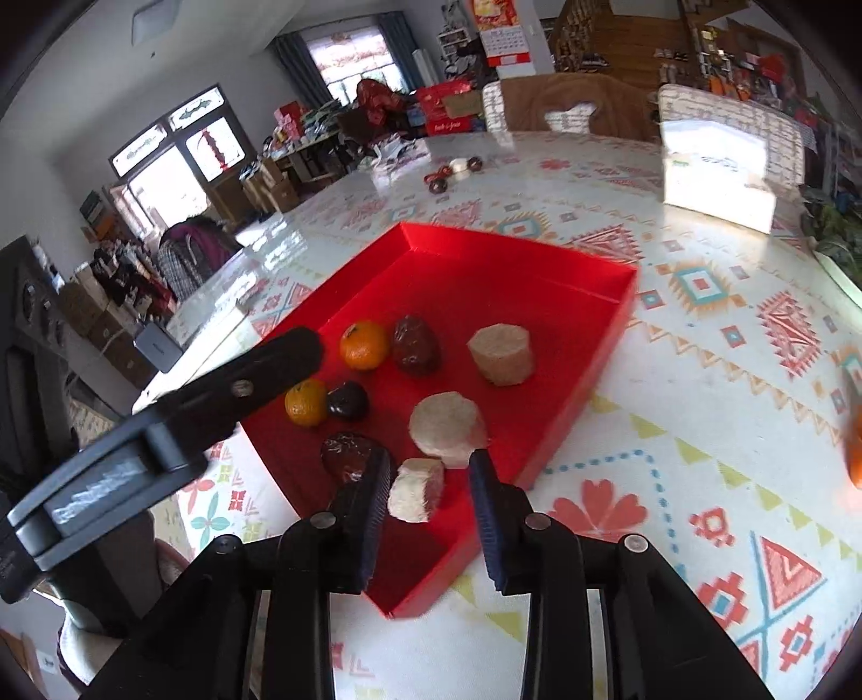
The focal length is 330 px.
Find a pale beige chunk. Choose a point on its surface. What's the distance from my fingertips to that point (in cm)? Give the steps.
Where the fingertips would meet: pixel (428, 463), depth ≈ 12.9 cm
Pale beige chunk: pixel (501, 351), depth ≈ 17.8 cm
Forward = object depth - fingertip depth = 17.8 - 12.9 = 4.9 cm
Right of the fingertips ≈ 4.0 cm
Down from the fingertips ≈ -4.8 cm
Straight-line distance = √(forward² + right² + down²) = √(4.9² + 4.0² + (-4.8)²) = 7.9 cm
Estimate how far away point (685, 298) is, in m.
0.19
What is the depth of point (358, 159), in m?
2.91
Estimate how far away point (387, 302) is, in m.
0.28
